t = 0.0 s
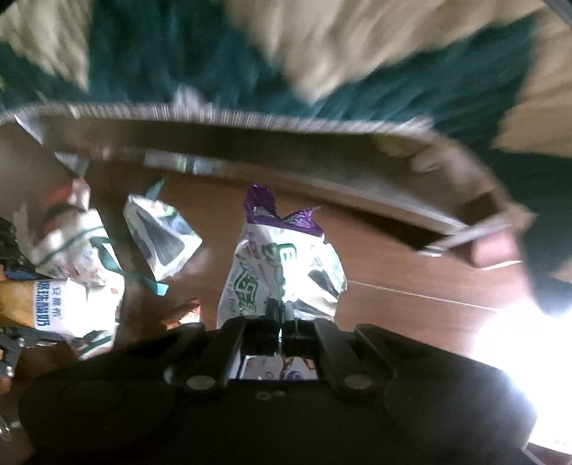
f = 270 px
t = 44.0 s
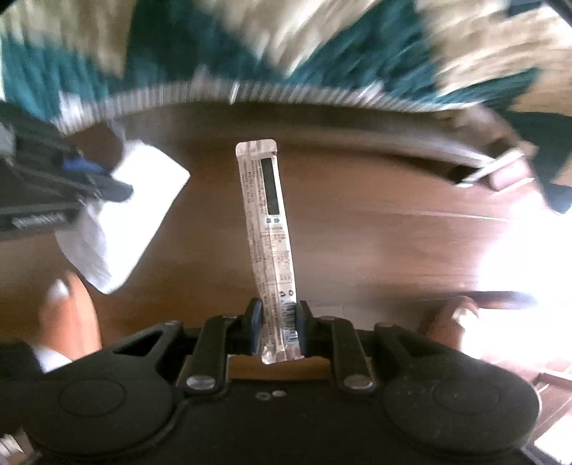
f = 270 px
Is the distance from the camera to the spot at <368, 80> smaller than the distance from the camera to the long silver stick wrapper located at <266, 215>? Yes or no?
No
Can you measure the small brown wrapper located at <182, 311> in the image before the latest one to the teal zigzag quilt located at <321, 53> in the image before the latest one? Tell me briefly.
It comes to 0.298 m.
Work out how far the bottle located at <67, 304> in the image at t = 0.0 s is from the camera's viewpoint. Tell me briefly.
About 0.217 m.
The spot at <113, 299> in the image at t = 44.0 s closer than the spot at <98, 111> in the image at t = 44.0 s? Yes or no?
No
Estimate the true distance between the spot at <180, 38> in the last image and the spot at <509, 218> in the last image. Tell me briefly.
Somewhere around 0.631 m.
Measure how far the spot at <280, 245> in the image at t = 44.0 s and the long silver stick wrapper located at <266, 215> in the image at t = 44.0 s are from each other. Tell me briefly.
Best guess: 0.016 m.
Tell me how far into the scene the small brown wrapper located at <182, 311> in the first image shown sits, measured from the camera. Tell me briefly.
The depth is 0.299 m.
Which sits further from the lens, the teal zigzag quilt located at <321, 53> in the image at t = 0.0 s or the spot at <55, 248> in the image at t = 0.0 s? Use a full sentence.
It's the spot at <55, 248> in the image at t = 0.0 s.
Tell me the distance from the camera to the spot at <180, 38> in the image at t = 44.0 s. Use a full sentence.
The camera is 0.140 m from the spot at <180, 38> in the image at t = 44.0 s.
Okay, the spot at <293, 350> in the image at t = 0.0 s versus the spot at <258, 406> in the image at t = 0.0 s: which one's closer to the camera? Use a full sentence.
The spot at <258, 406> in the image at t = 0.0 s is closer.
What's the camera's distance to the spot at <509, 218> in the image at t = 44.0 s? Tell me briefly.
Looks like 0.415 m.
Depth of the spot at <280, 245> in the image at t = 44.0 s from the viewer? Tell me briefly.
Estimated at 0.127 m.
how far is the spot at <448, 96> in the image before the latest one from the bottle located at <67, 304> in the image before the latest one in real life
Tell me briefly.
roughly 0.367 m
